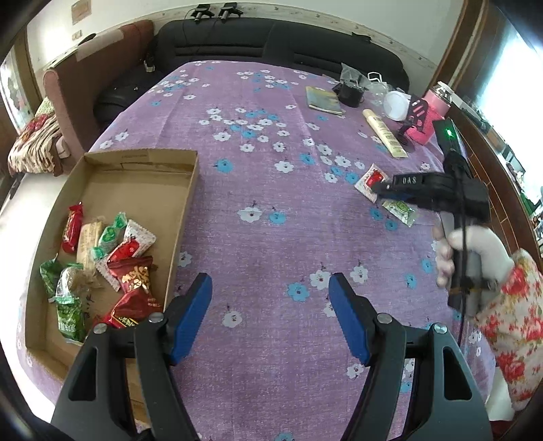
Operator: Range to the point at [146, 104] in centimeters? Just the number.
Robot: 33
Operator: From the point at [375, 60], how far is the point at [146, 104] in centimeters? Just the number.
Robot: 143
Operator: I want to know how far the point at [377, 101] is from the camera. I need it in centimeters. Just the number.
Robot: 44
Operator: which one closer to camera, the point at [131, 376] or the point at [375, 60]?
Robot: point at [131, 376]
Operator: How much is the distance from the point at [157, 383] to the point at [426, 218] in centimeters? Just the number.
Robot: 40
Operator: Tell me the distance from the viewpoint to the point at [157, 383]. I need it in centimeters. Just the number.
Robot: 4
